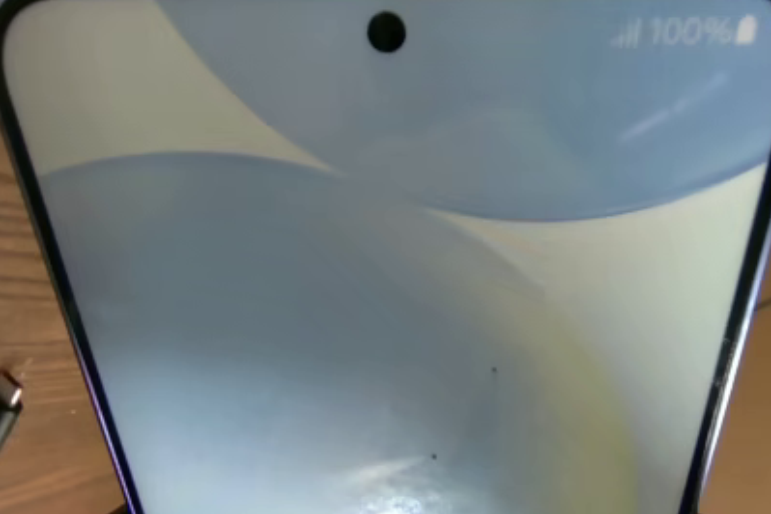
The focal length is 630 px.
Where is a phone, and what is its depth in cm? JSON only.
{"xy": [402, 186], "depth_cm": 6.4}
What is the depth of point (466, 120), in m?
0.061
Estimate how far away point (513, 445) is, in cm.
7.9
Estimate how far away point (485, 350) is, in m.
0.073
